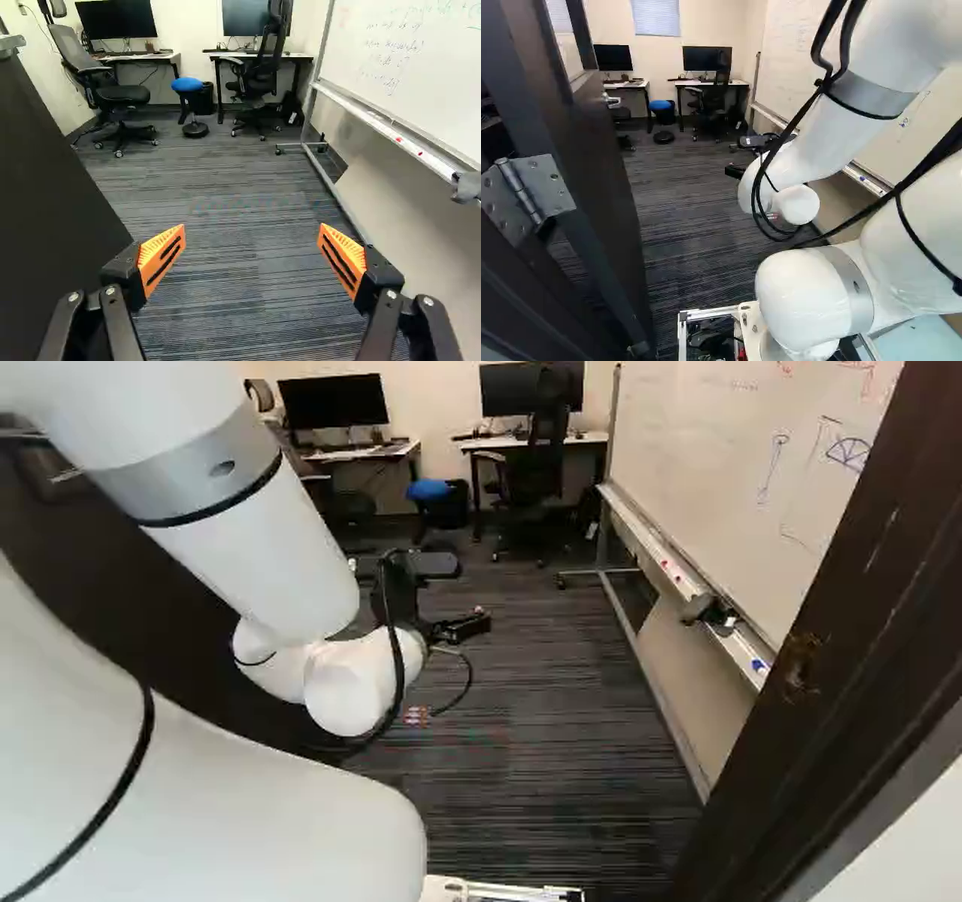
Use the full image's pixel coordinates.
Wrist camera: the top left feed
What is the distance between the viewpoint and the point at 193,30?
2.279 metres

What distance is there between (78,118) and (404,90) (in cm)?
321.9

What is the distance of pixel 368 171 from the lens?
1134mm

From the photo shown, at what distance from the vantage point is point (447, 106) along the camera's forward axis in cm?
57.6

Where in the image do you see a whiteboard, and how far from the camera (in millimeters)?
(420, 67), 654 millimeters

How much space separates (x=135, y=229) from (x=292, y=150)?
5.406ft

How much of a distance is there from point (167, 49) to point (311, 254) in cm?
299.2

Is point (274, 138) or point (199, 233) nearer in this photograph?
point (199, 233)

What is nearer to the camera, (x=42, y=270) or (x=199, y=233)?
(x=42, y=270)

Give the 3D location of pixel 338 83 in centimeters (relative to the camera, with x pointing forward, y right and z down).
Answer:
(119.8, 61.5, -70.3)

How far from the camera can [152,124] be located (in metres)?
2.504

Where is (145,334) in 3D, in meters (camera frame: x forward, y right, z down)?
(0.773, -0.447, 0.642)

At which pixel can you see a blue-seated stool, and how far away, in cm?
[194,86], 182.8 cm

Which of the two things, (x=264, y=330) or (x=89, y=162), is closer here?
(x=264, y=330)

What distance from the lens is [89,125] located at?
236.5 cm

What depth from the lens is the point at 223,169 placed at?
5.582ft

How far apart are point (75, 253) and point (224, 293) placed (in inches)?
25.13

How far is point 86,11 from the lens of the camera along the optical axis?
191.7 centimetres

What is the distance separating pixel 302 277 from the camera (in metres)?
0.965
